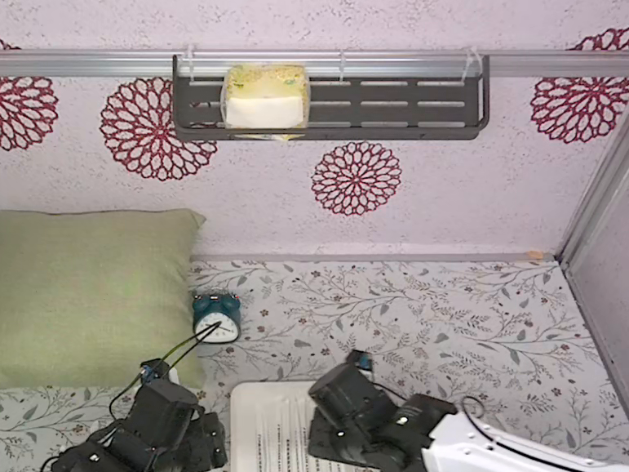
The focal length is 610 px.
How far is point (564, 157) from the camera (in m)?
1.12
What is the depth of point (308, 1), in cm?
90.0
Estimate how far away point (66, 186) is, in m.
1.15
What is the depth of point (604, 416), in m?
1.01
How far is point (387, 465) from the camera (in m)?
0.62
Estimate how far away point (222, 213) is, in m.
1.21
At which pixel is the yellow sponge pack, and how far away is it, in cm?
(261, 99), 92.1 cm
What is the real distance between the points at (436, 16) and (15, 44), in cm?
64.7
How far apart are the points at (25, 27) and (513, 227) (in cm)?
96.6
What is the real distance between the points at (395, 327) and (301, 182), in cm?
32.6
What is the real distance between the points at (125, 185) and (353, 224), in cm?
45.9
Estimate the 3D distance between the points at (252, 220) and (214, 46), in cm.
36.6
